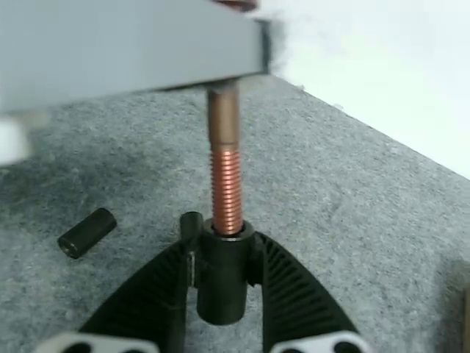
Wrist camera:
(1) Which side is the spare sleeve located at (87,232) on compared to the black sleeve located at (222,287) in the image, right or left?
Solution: left
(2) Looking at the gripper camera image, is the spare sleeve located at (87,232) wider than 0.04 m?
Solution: no
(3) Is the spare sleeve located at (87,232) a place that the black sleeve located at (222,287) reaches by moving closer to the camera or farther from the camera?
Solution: farther
